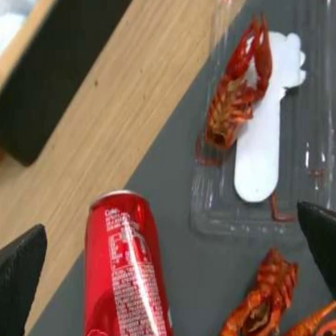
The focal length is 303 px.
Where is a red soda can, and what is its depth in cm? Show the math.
Position in the image: (130, 306)
Edges: (84, 310), (167, 300)
Apparent span = sqrt((167 - 84)^2 + (310 - 300)^2) = 84 px
Actual span: about 6.6 cm
Depth = focal length * actual span / apparent span = 303 * 6.6 / 84 = 23.8 cm
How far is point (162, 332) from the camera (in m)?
0.211
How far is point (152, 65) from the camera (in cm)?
34.5
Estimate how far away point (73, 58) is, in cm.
36.2
